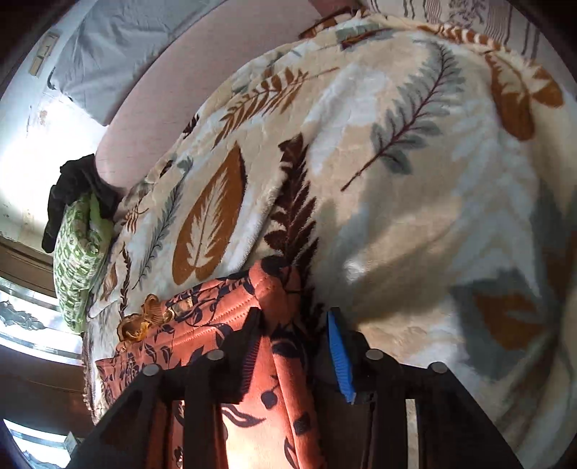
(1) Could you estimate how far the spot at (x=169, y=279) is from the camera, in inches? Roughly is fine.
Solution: 10 inches
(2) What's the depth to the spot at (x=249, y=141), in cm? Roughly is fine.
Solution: 23 centimetres
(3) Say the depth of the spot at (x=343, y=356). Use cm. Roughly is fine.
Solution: 8 centimetres
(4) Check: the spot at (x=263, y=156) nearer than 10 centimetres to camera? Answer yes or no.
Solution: no
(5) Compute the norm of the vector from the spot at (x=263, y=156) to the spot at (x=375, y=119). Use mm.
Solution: 117 millimetres
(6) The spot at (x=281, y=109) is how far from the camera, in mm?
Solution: 212 millimetres
